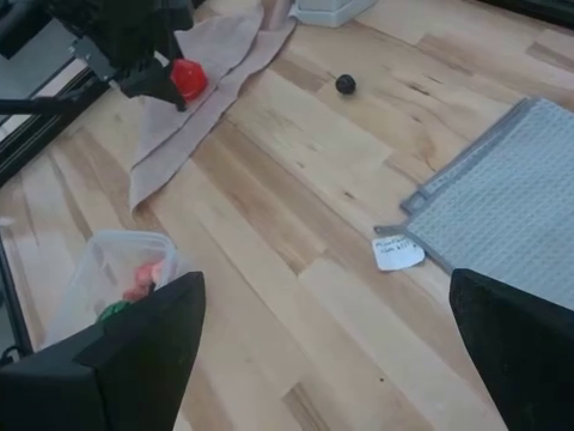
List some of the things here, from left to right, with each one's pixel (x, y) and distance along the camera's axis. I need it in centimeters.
clear plastic container: [110, 260]; 45.3 cm
pink cloth: [230, 49]; 62.3 cm
black ball: [346, 84]; 48.9 cm

